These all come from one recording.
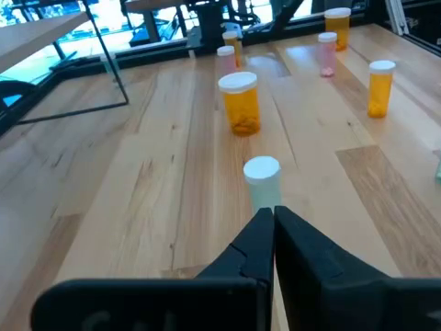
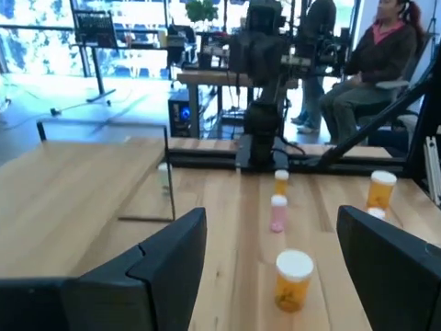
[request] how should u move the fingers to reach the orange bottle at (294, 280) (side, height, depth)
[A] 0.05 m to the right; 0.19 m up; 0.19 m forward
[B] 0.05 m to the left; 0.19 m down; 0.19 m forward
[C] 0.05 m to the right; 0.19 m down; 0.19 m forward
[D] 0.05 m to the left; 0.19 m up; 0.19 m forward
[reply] C
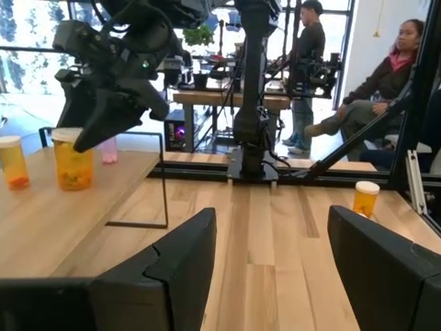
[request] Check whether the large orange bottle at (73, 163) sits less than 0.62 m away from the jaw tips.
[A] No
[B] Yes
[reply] B
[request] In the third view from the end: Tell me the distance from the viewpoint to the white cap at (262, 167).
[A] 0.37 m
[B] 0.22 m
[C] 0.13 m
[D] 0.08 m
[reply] B
